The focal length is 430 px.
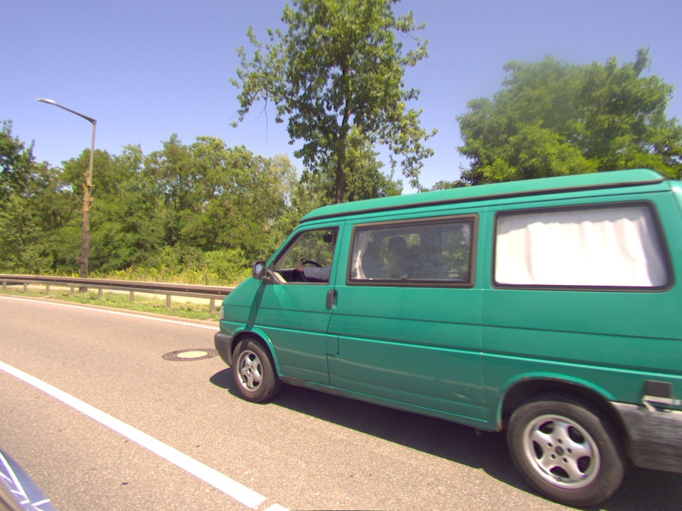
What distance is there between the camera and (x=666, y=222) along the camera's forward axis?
90.9 inches

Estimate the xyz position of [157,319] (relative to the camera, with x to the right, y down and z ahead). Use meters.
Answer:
(-4.44, 1.52, 10.37)

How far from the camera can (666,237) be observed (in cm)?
231

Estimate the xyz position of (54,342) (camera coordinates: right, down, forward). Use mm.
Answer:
(-5249, 1544, 7835)

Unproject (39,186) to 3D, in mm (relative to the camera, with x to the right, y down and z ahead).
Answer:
(-29338, -6536, 41509)

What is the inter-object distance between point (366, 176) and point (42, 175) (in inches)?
1326

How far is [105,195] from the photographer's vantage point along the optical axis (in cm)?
3662

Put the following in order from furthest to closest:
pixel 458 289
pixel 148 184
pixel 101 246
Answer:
pixel 148 184 > pixel 101 246 > pixel 458 289

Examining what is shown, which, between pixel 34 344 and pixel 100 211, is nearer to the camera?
pixel 34 344

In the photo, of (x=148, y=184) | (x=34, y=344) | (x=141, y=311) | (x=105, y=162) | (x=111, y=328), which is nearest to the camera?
(x=34, y=344)

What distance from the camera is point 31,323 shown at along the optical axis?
32.6 feet

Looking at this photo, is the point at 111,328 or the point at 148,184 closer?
the point at 111,328

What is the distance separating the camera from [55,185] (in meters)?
41.1

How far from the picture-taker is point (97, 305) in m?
12.7

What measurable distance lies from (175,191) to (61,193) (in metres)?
15.5

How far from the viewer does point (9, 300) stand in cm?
1558

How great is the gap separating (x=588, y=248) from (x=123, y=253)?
35996mm

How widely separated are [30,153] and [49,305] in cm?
1466

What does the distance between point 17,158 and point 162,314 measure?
18.1m

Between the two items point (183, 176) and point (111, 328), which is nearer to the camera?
point (111, 328)

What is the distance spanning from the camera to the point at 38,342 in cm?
756

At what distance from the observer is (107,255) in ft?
105

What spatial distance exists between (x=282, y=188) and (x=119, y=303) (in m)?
24.7
